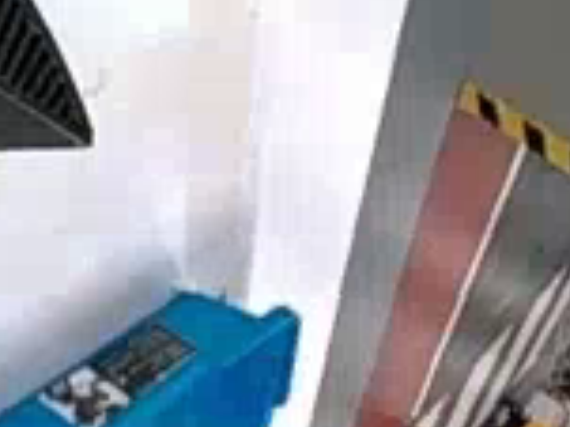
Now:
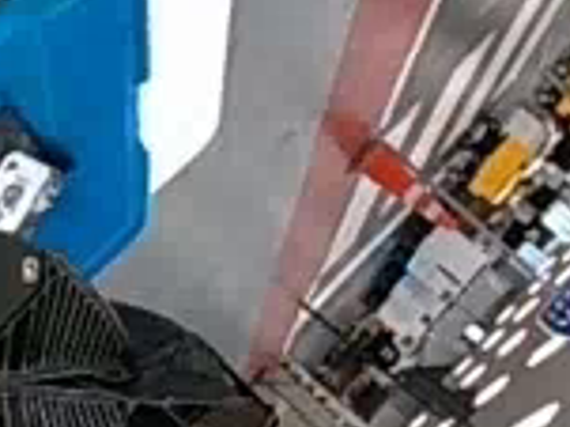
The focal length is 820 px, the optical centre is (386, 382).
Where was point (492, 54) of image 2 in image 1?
[510, 346]
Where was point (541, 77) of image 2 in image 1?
[557, 363]
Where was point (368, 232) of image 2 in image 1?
out of view
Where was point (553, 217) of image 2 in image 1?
out of view
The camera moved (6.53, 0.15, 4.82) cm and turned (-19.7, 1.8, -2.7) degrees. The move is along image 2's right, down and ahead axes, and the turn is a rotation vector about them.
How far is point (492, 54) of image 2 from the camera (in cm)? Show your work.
Same point in image 1: (510, 346)
Lens distortion: small
With the camera's turn undone = (510, 346) rotated by (19.7, -1.8, 2.7) degrees = (501, 54)
Disparity in x = 501 - 492 = 9 px, too small to triangulate
Depth by eye ~ 632.2 cm
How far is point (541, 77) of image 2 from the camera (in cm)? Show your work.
Same point in image 1: (557, 363)
Lens distortion: small
With the camera's turn undone = (557, 363) rotated by (19.7, -1.8, 2.7) degrees = (549, 76)
Disparity in x = 549 - 541 = 8 px, too small to triangulate
Depth by eye ~ 952.0 cm
